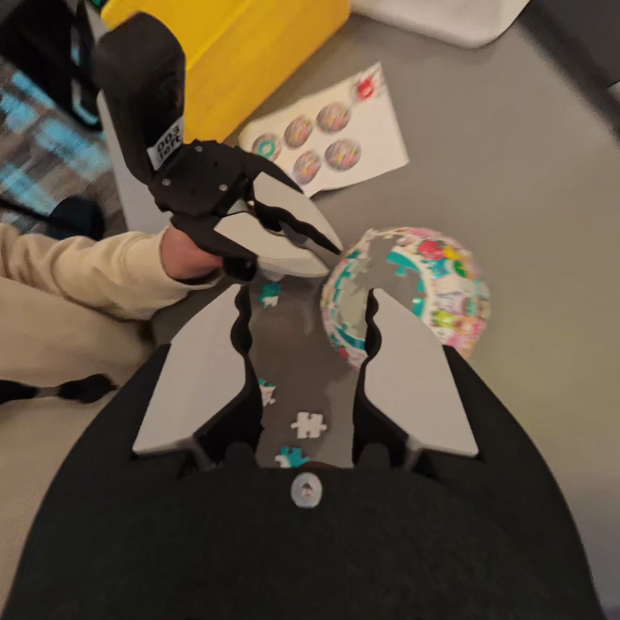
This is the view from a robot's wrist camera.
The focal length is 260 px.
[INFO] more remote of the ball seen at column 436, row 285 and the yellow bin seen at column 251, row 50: yellow bin
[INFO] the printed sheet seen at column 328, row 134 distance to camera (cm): 34.4
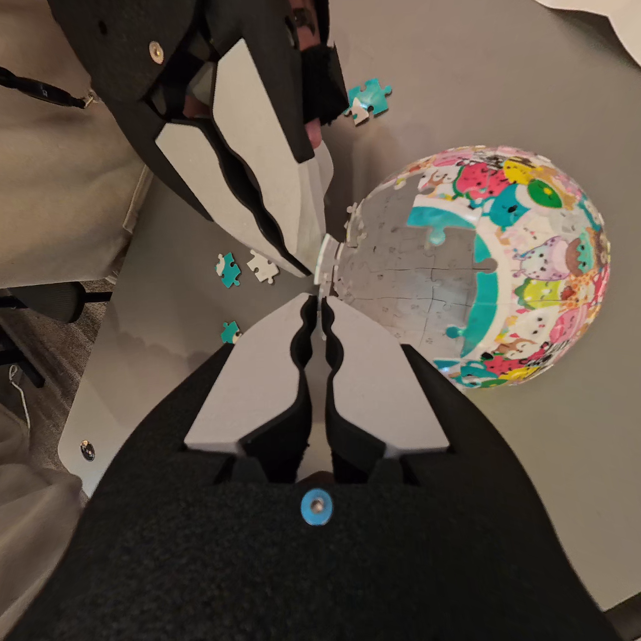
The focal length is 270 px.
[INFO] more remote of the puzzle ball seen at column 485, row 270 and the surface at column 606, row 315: surface at column 606, row 315
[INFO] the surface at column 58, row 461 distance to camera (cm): 173.5
